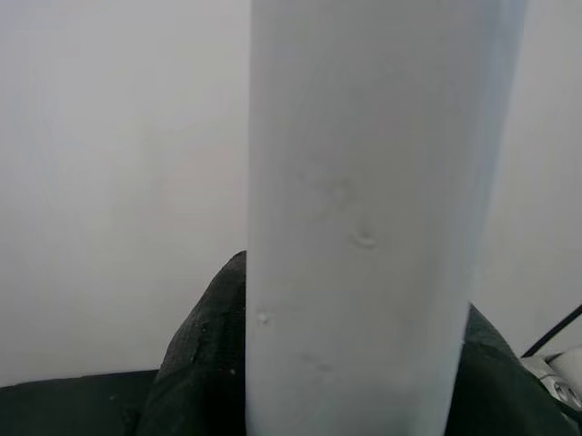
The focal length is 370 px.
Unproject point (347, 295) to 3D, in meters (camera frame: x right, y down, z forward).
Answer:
(0.008, 0.013, 0.060)

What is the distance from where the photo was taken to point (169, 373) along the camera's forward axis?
0.063 metres

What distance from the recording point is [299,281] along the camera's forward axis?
6.1 cm

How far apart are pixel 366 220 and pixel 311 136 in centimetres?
1.5

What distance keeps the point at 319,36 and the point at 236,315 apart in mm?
49

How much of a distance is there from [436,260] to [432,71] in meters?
0.030

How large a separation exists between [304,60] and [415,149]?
0.021 meters

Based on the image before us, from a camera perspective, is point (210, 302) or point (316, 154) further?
point (210, 302)

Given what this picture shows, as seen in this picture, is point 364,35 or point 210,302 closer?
point 364,35

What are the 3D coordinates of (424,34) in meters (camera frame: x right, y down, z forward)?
(0.018, -0.026, 0.052)

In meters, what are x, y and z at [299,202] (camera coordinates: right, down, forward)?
(0.001, -0.002, 0.058)

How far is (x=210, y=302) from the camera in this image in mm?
77

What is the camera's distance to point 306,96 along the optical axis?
5.4 centimetres

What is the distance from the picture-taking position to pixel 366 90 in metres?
0.053

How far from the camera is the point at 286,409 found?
0.200ft

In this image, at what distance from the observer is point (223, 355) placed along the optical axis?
0.062 meters

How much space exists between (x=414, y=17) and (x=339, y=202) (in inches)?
1.09

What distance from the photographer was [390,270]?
0.196 feet

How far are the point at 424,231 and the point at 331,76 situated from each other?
0.091 feet

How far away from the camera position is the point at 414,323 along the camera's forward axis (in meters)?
0.063
